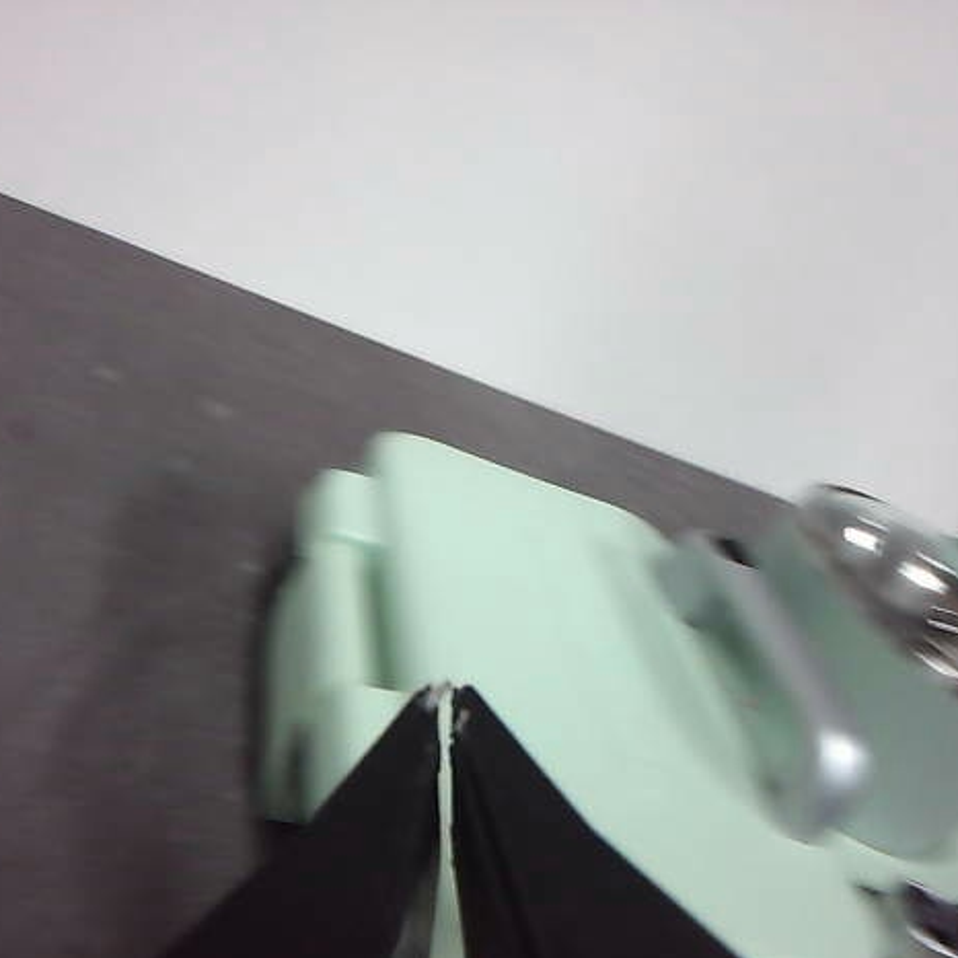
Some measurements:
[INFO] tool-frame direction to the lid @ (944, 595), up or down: down
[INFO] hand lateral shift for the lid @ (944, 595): 21.8cm to the right
